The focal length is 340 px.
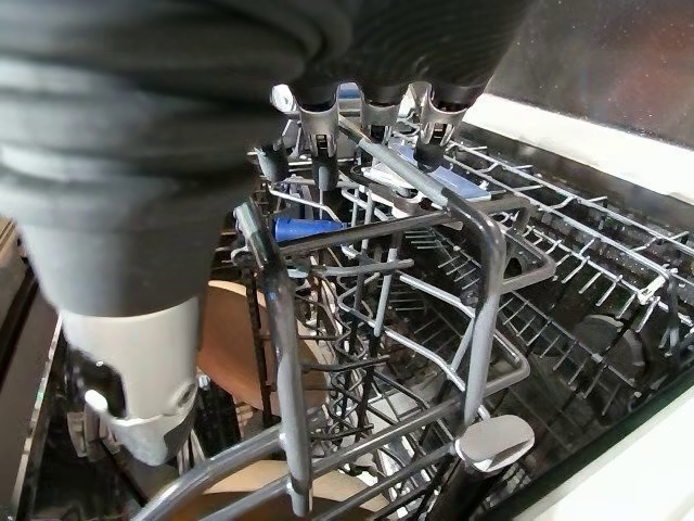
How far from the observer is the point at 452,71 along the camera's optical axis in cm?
7.8

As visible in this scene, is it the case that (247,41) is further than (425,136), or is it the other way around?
(425,136)

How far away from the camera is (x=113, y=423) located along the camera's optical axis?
7.9 cm

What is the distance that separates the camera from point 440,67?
0.077m

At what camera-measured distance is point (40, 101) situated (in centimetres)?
4.0

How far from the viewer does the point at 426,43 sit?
6.7 cm

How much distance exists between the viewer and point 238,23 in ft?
0.138

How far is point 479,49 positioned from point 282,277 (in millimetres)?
75

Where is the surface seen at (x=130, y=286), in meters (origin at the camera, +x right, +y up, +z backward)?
(-0.034, -0.002, -0.059)

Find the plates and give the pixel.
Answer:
(233, 346)

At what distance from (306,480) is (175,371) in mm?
88

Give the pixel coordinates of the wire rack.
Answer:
(487,314)

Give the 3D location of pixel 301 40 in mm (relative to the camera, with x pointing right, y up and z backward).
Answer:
(-4, 34, -49)

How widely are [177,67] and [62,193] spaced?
0.077 feet

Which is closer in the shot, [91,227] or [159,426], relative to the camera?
[91,227]

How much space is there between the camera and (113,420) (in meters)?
0.078

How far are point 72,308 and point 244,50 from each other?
2.04 inches

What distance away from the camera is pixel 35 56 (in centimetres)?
3.7

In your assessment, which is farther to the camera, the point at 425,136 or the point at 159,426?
the point at 425,136
